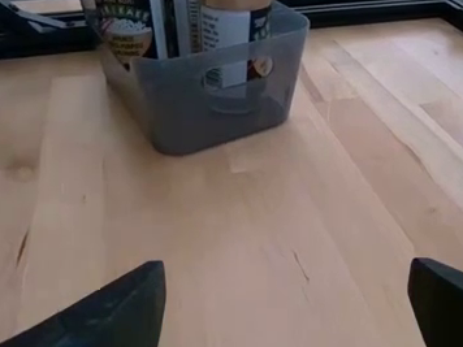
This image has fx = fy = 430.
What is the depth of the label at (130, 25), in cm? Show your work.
True size ~ 5.1 cm
Opposite edges: (100, 29), (162, 22)
Apparent size = sqrt((162 - 100)**2 + (29 - 22)**2) = 62 px
Distance = focal length * true size / apparent size = 430 * 5.1 / 62 = 35.4 cm
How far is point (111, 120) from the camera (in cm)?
37.1
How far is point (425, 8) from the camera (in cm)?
53.7
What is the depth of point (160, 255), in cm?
26.1
